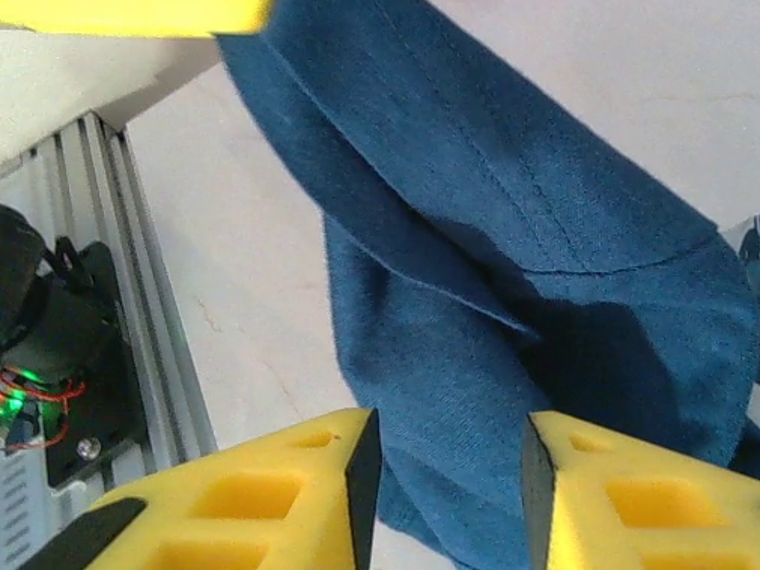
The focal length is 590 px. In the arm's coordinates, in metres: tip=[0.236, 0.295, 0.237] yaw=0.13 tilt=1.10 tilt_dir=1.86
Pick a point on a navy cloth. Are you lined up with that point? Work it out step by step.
Navy cloth: at (516, 272)
Where the gripper would land if it went straight down: (589, 568)
Error right in the picture ~ 0.010 m (measured in the arm's xy plane; from this camera angle, the point appears left of the landing spot)
Error up in the picture ~ 0.038 m
Picture right, in the arm's axes = (cos(yaw), sin(yaw)) = (cos(0.13), sin(0.13)) = (0.992, 0.130)
Picture up, in the arm's axes = (-sin(yaw), cos(yaw)) = (-0.130, 0.992)
Move = error right * picture right + error up * picture up = 0.010 * (0.992, 0.130) + 0.038 * (-0.130, 0.992) = (0.005, 0.039) m
Goal = tip + move = (0.236, 0.295) + (0.005, 0.039) = (0.241, 0.334) m
Distance to move = sqrt(0.005**2 + 0.039**2) = 0.039 m
Lined up (within 0.02 m)? 0.039 >= 0.02, so no
